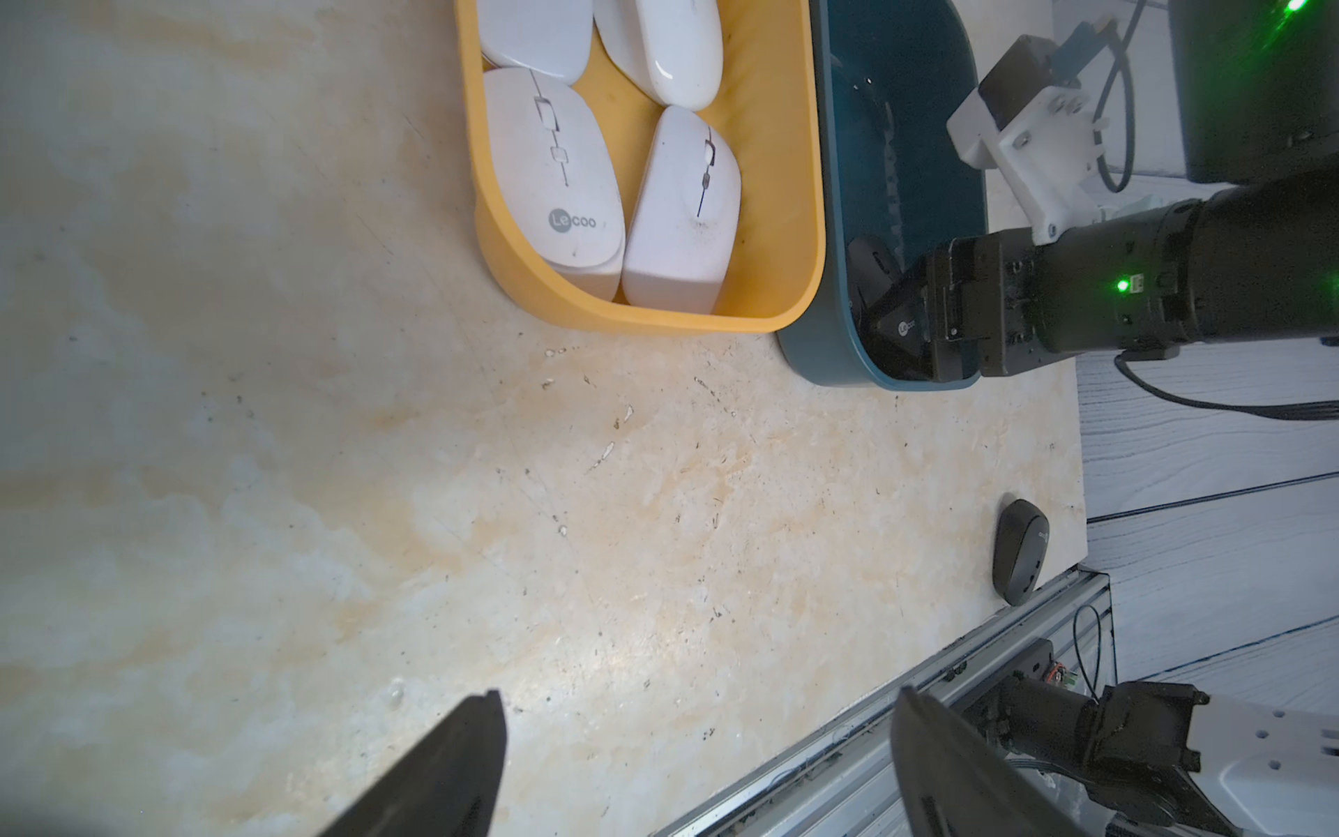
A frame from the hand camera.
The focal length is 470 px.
What's the end-to-end length of the black mouse at column 1025, row 527?
A. 9.4 centimetres
B. 2.5 centimetres
C. 4.9 centimetres
=> A.
Which is at less depth: the yellow box at column 764, row 109 or the black mouse at column 1025, row 527?
A. the black mouse
B. the yellow box
=> B.
So how far away from us is the white mouse at column 685, row 216 in this picture?
A. 23.2 centimetres
B. 35.8 centimetres
=> A.
